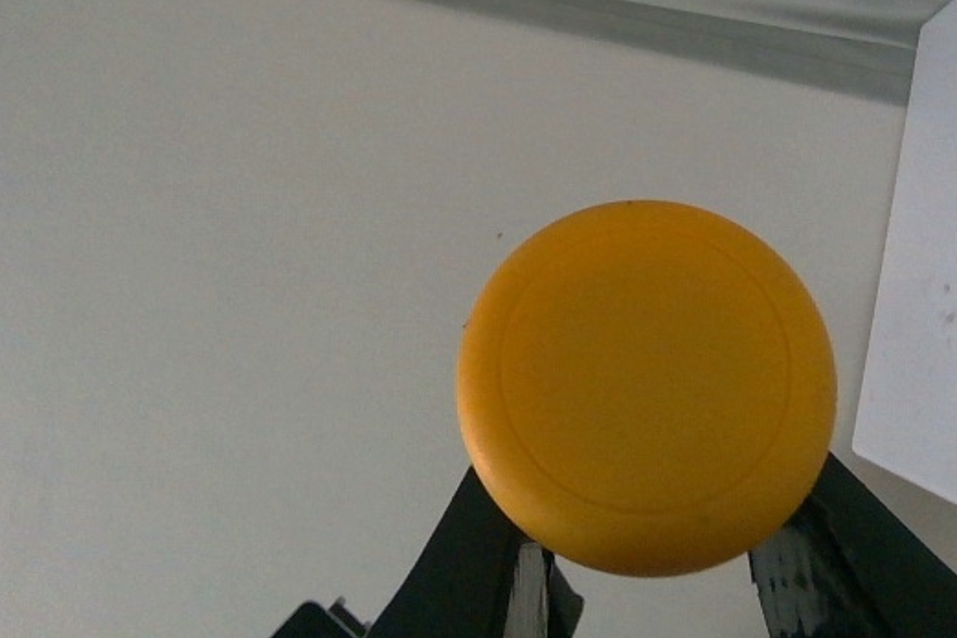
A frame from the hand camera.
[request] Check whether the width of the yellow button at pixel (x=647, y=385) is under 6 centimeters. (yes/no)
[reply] yes
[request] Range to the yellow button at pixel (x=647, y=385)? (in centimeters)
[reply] 6.7
